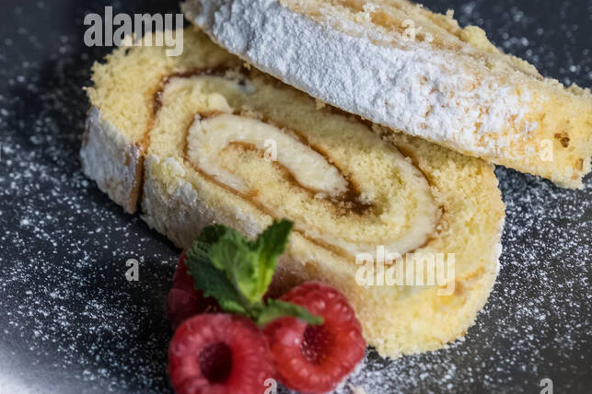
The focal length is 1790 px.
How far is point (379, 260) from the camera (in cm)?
35.6
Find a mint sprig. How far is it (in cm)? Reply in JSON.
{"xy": [242, 272], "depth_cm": 34.2}
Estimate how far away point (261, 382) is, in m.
0.34
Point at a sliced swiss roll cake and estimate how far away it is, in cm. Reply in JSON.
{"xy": [388, 56], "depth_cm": 36.8}
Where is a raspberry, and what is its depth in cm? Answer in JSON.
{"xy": [317, 342], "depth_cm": 34.4}
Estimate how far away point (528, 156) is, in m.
0.37
